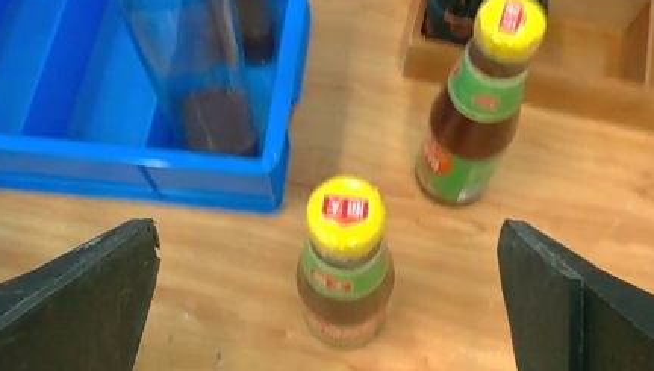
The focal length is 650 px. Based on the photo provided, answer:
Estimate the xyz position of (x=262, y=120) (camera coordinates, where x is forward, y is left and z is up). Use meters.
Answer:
(0.490, 0.048, 0.049)

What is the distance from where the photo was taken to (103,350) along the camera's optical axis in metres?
0.12

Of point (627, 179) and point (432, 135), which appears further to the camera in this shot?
point (627, 179)

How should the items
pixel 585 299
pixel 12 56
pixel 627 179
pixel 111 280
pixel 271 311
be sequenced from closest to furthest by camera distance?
pixel 585 299, pixel 111 280, pixel 271 311, pixel 627 179, pixel 12 56

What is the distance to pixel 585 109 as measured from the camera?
1.585 ft

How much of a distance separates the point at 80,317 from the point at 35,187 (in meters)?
0.39

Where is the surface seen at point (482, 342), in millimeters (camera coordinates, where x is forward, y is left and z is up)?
(430, -102, -103)

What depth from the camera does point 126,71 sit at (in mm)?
510

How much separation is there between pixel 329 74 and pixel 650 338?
1.462 feet

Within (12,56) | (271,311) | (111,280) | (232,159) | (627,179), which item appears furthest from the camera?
(12,56)

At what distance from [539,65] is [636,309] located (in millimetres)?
396

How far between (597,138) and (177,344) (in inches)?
13.26

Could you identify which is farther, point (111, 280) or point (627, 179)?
point (627, 179)

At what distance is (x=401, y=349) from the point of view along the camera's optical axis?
1.411 ft

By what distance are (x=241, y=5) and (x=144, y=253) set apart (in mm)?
335

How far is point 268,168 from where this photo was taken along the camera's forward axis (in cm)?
38.7

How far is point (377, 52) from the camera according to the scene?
51.8cm

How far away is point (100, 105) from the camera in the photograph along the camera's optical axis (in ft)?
1.64

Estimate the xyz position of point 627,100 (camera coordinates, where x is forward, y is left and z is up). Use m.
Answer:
(0.459, -0.218, 0.062)

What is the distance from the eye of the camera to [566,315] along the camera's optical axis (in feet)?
0.34

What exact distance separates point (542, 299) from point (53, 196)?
16.89 inches

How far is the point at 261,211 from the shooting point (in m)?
0.46
